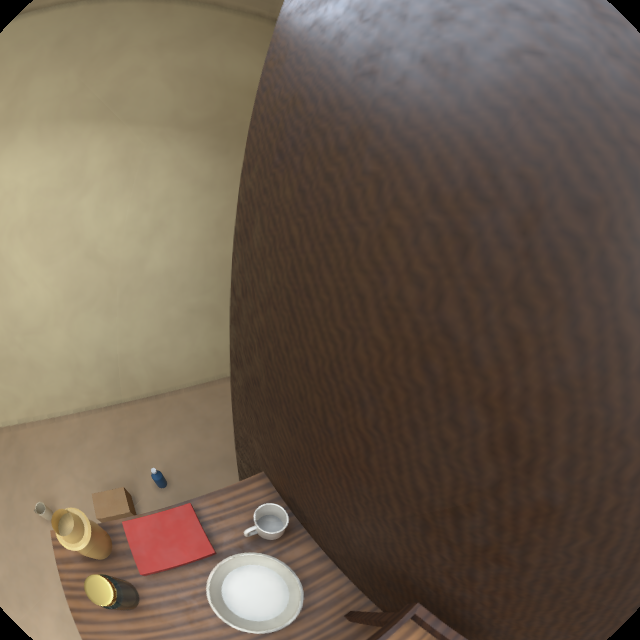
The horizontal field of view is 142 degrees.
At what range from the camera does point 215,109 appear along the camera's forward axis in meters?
1.02

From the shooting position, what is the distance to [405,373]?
0.808 ft

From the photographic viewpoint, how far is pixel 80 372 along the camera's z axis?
1.19 metres

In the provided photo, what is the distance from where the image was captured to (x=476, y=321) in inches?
7.13

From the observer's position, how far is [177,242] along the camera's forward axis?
4.303 feet

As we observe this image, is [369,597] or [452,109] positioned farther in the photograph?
[369,597]

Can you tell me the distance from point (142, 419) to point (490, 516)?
78.37 inches

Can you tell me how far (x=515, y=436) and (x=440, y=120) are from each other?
27.7 cm

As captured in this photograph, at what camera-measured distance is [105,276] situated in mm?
1106

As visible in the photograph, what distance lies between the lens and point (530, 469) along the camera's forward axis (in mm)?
143

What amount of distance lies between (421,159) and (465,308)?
5.36 inches

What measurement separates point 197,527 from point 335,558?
14.23 inches

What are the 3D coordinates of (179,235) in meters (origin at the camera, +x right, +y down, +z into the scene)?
(-0.816, -0.491, 1.299)

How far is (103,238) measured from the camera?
100.7 cm

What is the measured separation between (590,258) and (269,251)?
423 millimetres

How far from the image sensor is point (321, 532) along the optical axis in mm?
477

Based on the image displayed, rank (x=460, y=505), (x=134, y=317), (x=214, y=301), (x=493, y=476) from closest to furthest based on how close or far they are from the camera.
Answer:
(x=493, y=476) → (x=460, y=505) → (x=134, y=317) → (x=214, y=301)

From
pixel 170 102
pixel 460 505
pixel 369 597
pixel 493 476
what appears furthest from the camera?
pixel 170 102

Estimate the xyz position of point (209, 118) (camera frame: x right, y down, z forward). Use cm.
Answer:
(-60.8, -110.9, 103.1)

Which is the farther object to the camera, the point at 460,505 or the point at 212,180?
the point at 212,180

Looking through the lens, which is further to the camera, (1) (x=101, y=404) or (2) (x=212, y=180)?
(1) (x=101, y=404)

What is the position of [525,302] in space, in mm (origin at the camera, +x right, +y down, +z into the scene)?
(149, -13, 146)

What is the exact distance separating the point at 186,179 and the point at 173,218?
0.23 meters
